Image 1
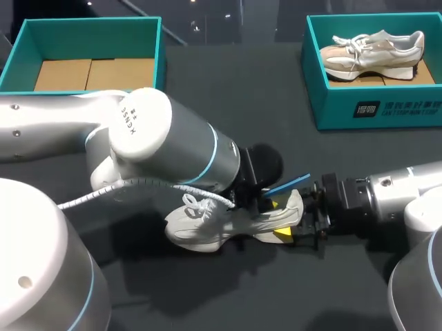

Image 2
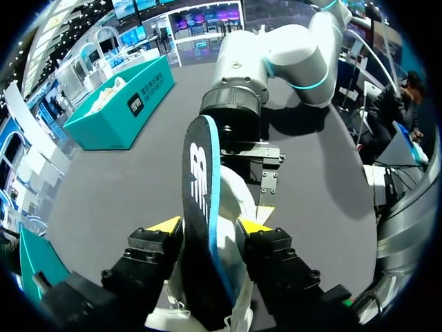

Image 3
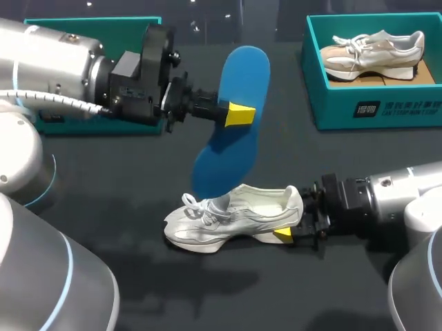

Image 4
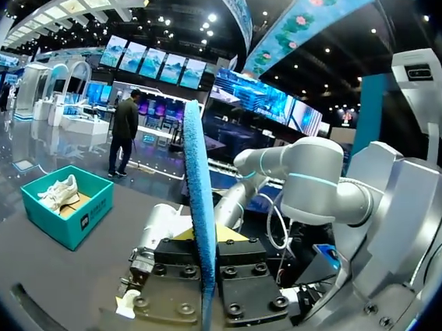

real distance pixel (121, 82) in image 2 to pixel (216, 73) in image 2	49 cm
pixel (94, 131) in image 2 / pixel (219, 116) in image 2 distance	36 cm
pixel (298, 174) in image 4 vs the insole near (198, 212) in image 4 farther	Pixel (298, 174) in image 4
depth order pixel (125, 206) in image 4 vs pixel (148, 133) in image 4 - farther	Pixel (148, 133) in image 4
